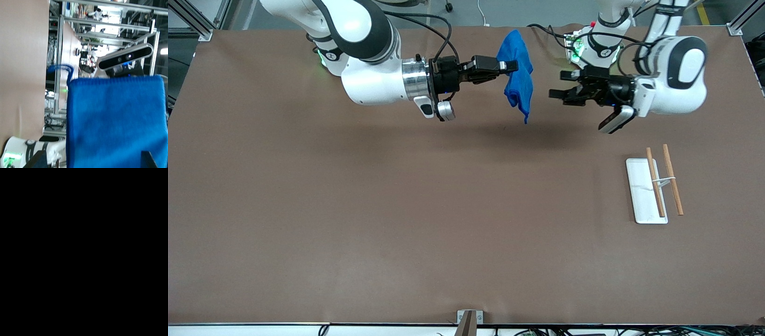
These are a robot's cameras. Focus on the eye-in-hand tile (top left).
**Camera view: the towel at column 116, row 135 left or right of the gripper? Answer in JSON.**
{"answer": "right"}

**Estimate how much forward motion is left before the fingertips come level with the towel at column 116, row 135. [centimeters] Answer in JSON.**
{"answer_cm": 3.0}

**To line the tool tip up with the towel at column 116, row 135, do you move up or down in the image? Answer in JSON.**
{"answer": "up"}

